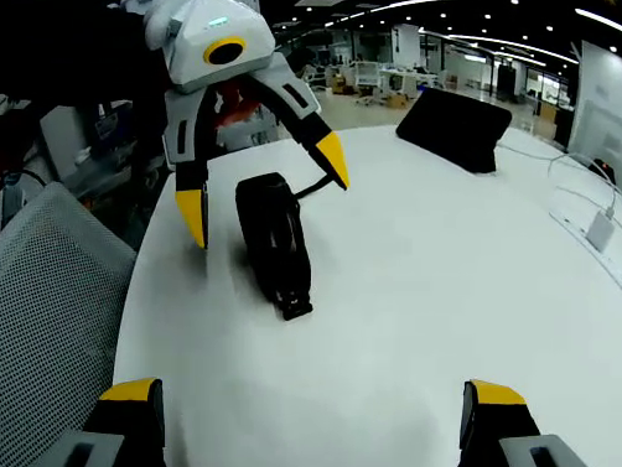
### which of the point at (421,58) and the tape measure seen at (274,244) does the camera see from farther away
the point at (421,58)

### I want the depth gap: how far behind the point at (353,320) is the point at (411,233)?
approx. 6.6 cm

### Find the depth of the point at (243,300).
approx. 21.2 cm

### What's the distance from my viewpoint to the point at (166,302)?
approx. 21.9 cm

